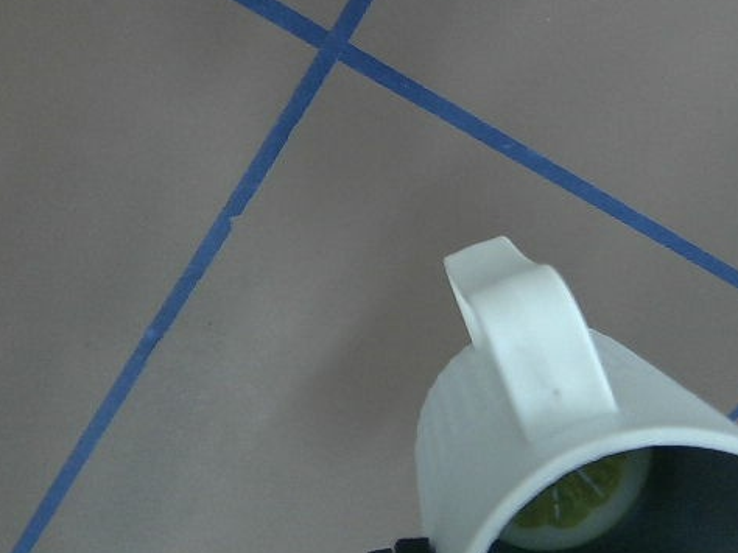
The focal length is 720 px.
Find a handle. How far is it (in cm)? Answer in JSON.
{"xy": [520, 312], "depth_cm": 15.1}
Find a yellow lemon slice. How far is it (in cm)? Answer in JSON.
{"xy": [593, 496], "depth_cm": 20.2}
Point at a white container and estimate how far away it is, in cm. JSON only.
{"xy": [545, 398], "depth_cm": 14.1}
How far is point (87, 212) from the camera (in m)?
0.348
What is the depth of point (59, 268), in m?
0.358
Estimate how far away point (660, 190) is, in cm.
41.4
